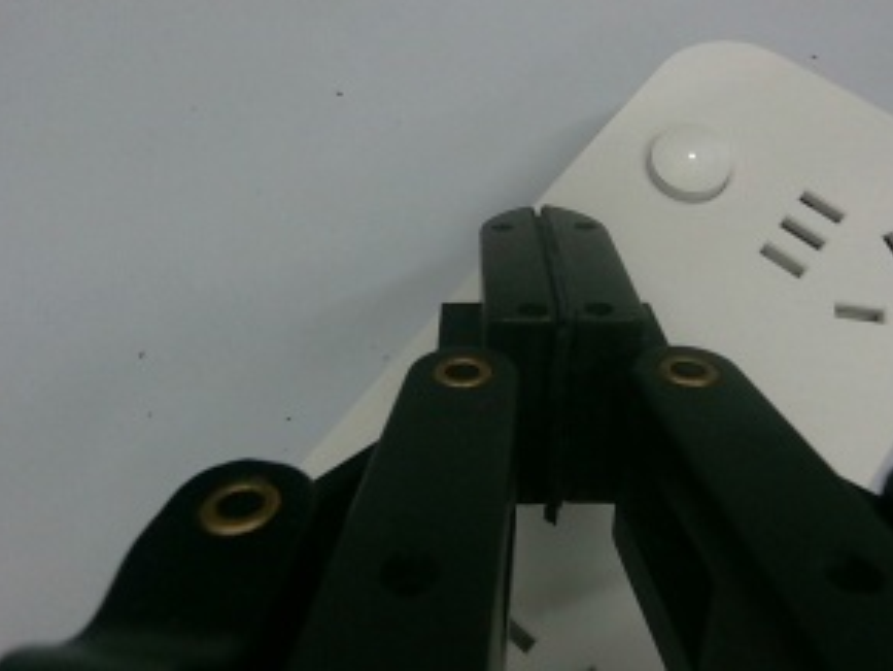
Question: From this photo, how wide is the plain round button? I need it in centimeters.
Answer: Around 1.4 centimetres, I'd say.

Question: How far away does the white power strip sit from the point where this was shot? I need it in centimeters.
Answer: That's 11.0 centimetres.

